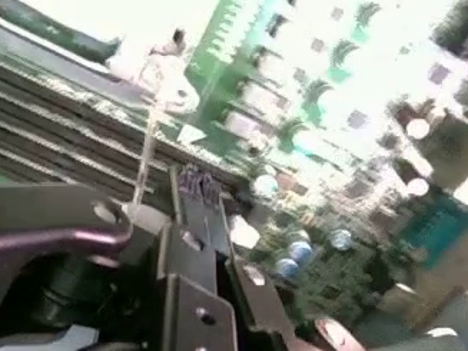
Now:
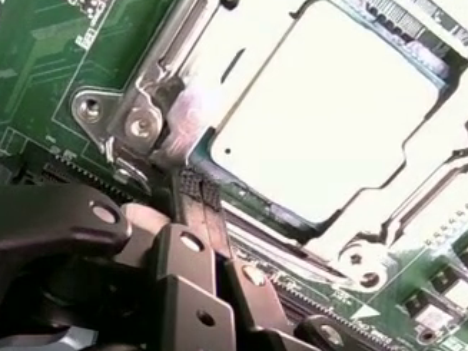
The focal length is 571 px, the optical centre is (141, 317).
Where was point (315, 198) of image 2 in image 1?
[100, 17]
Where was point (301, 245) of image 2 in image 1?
[106, 68]
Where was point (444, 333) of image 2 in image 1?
[265, 145]
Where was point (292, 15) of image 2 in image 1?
out of view
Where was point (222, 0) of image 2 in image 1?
out of view
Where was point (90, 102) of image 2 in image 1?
out of view
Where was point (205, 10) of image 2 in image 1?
out of view
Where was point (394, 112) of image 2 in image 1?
out of view
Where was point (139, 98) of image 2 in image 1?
out of view
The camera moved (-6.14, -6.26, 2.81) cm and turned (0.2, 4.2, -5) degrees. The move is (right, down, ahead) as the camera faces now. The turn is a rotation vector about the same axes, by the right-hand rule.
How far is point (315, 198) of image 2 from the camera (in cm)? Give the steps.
Same point in image 1: (100, 17)
Lens distortion: small
Corrected for the turn = (100, 17) rotated by (-0.2, -4.2, 5) degrees = (84, 13)
Disparity in x = 84 - 315 = -231 px
Pixels from centre = 84 - 141 = -57 px
Depth = (focal length · move right - pixels from centre · move ahead) / disparity = (571 · (-6.14) - (-57) · 2.81) / (-231) = (-3505.94 - (-160.17)) / (-231) = -3345.77 / (-231) = 14.5 cm
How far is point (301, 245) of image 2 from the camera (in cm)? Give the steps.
Same point in image 1: (106, 68)
Lens distortion: small
Corrected for the turn = (106, 68) rotated by (-0.2, -4.2, 5) degrees = (86, 65)
Disparity in x = 86 - 301 = -215 px
Pixels from centre = 86 - 141 = -55 px
Depth = (focal length · move right - pixels from centre · move ahead) / disparity = (571 · (-6.14) - (-55) · 2.81) / (-215) = (-3505.94 - (-154.55)) / (-215) = -3351.39 / (-215) = 15.6 cm
